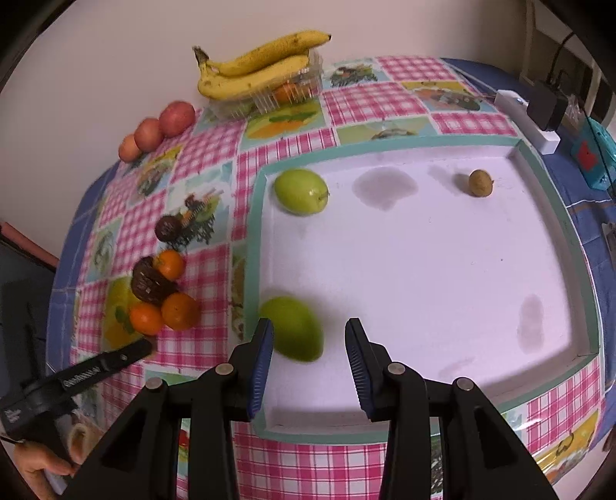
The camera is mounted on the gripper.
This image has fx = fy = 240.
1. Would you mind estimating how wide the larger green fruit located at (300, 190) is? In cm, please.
About 4 cm
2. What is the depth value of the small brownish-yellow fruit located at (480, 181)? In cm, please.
About 15 cm
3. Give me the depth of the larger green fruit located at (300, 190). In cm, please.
About 18 cm
